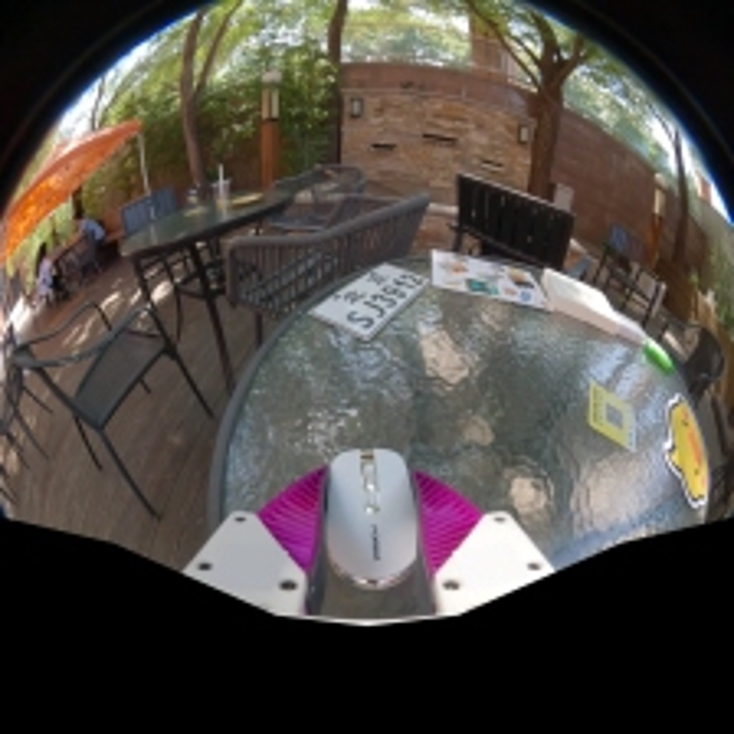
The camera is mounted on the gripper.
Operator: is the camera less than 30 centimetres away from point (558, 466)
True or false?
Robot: True.
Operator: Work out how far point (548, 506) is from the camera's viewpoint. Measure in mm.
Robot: 178 millimetres.
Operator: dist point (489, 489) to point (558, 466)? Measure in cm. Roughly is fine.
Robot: 8 centimetres.
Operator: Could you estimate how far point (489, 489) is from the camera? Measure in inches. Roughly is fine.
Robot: 8 inches.
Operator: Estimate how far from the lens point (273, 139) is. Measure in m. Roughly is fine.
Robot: 2.29 metres.
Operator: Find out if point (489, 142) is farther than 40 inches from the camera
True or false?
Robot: True.
